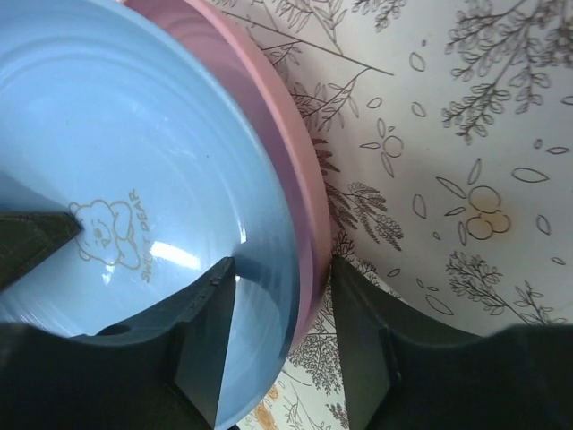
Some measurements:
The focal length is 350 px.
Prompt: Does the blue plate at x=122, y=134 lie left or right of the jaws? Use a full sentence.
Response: To bring the tool in line with the blue plate at x=122, y=134, nudge it left.

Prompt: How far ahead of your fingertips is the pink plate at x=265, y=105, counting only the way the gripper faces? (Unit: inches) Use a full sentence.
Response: Measured along the approach axis, the fingertips are short of the pink plate at x=265, y=105 by 0.9 inches.

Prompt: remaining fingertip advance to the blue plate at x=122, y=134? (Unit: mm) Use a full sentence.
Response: Along the gripper's pointing direction, the blue plate at x=122, y=134 lies ahead of the fingertips by 39 millimetres.

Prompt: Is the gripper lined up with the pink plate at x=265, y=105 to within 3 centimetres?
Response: No.

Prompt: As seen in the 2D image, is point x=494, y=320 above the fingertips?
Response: No.

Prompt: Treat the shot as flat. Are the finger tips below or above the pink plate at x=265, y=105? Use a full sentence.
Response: In the shot, the finger tips are below the pink plate at x=265, y=105.

